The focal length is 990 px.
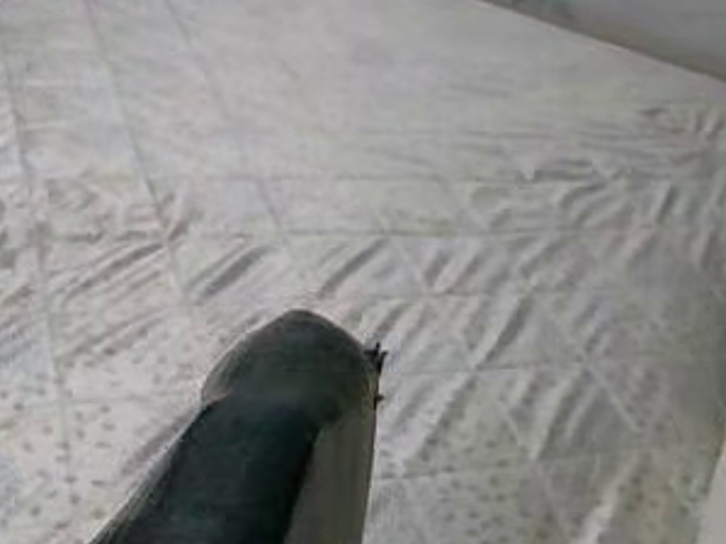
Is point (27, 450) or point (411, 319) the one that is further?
point (411, 319)

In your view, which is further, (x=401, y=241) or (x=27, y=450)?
(x=401, y=241)

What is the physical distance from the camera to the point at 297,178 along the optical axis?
0.965 m

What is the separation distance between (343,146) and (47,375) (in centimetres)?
43.3

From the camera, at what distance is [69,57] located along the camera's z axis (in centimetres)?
112.0

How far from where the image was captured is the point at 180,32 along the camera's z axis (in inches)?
47.81

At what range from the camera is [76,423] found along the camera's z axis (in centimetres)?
66.5

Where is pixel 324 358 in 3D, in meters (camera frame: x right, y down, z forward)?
(-0.003, 0.007, 0.085)

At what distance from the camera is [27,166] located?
0.923 meters

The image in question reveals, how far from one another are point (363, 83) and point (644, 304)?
0.466 meters

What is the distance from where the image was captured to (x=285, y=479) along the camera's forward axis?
0.069 meters

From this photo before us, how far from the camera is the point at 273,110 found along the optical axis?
1082 millimetres

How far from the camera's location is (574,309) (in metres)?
0.845

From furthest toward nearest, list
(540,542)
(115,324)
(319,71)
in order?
(319,71), (115,324), (540,542)

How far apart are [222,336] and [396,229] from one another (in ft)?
0.735

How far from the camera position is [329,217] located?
2.995 ft

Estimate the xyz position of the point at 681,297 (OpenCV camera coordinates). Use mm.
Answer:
(291, 23, 881)

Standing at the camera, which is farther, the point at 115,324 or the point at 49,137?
the point at 49,137

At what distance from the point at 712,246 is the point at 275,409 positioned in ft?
3.145

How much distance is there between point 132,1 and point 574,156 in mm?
579

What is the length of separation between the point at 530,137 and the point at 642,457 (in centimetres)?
50.3

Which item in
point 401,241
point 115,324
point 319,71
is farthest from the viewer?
point 319,71

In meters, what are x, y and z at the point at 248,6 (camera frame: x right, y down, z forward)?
(-0.141, -0.338, 1.321)
